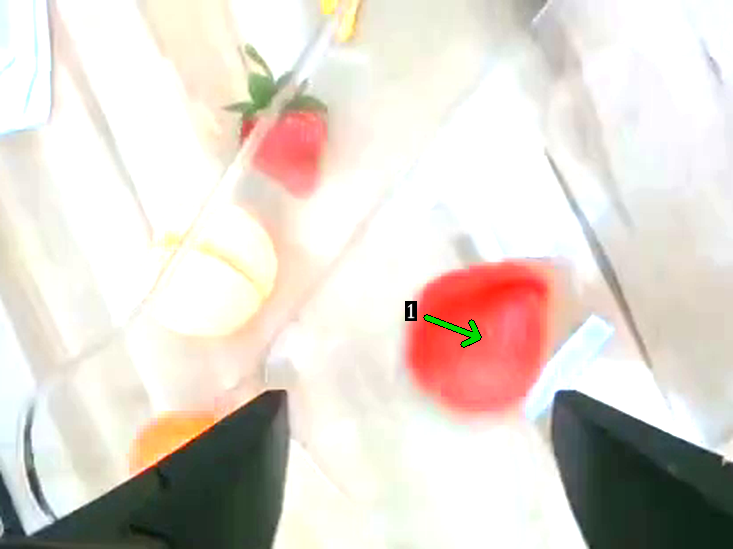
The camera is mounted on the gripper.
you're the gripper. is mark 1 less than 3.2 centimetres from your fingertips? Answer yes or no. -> No.
